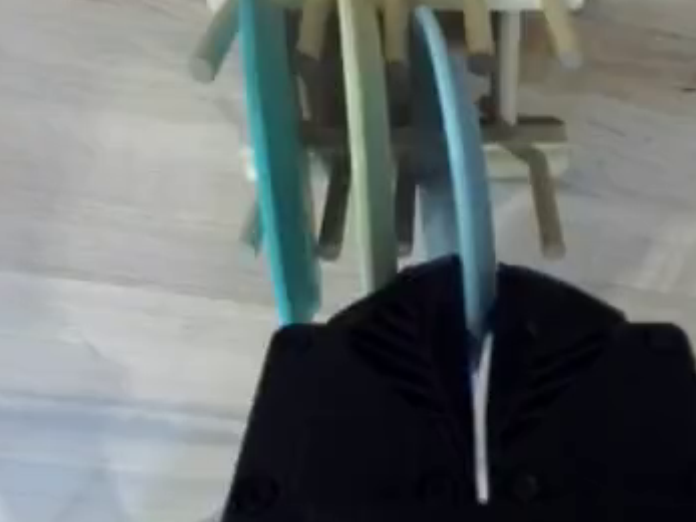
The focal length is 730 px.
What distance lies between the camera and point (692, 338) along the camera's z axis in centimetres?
34.4

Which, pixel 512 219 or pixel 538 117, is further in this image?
pixel 512 219

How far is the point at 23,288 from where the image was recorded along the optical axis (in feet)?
1.20

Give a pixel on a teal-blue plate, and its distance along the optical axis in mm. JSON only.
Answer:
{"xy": [273, 141], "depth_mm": 185}

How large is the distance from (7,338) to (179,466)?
0.12 metres

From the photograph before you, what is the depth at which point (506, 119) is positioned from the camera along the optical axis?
267 mm

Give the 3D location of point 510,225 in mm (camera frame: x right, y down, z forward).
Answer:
(71, -15, 314)

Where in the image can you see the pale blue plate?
(452, 131)

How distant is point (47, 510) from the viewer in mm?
485

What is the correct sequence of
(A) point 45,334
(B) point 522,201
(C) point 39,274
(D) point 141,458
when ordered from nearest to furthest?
(B) point 522,201 → (C) point 39,274 → (A) point 45,334 → (D) point 141,458

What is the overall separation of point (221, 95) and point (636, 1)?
0.520 feet

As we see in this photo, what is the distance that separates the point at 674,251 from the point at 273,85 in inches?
8.08

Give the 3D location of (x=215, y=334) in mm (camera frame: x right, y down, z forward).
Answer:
(-62, 35, 373)

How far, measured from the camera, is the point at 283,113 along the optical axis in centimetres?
20.1

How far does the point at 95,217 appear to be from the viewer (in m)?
0.34

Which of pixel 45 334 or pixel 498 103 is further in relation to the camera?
pixel 45 334

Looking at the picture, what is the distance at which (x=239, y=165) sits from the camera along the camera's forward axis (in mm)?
309

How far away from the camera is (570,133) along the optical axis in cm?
28.2

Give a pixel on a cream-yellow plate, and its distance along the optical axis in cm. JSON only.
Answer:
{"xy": [362, 101], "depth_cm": 18.9}

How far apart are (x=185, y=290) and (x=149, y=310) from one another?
0.02 meters
